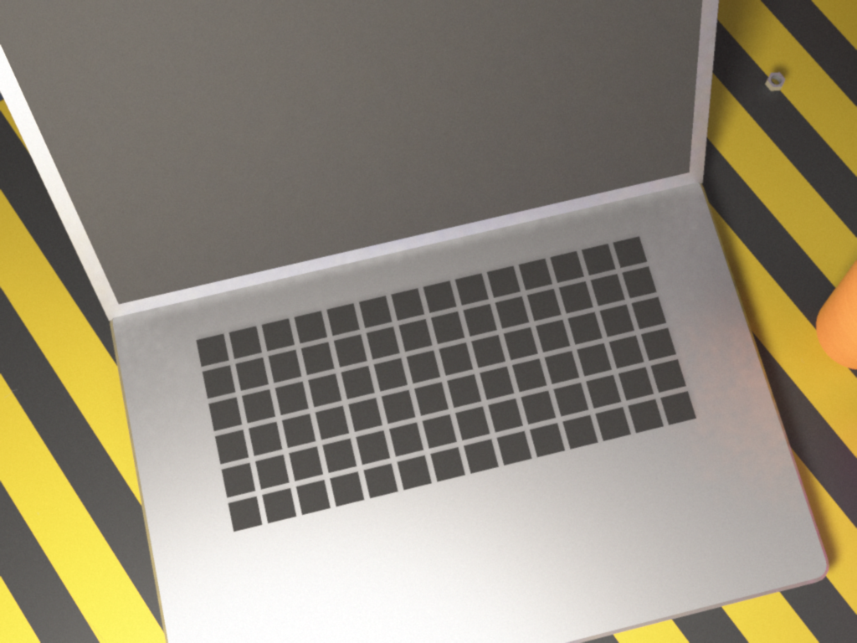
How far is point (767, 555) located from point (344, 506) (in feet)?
0.76

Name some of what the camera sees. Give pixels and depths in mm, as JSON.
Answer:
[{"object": "nut", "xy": [777, 77], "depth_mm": 703}]

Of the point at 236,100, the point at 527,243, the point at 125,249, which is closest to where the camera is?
the point at 236,100

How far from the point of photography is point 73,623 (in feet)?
2.02

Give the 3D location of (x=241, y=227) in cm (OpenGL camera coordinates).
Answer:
(-10.3, 5.2, -62.3)

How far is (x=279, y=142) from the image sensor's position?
0.59 meters

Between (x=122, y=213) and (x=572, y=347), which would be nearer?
(x=122, y=213)

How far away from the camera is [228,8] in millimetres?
528

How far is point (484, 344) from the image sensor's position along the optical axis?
0.65 m

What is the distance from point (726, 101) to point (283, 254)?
0.949ft

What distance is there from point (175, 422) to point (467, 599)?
0.618ft

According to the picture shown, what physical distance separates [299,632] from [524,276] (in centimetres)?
23.4

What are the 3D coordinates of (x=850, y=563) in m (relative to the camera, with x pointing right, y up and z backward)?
(0.232, -0.133, -0.625)

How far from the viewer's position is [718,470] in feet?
2.06

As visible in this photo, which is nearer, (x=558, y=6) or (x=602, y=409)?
(x=558, y=6)

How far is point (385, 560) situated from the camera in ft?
2.02

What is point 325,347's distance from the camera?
64.6 centimetres

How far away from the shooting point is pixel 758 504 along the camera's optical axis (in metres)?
0.62
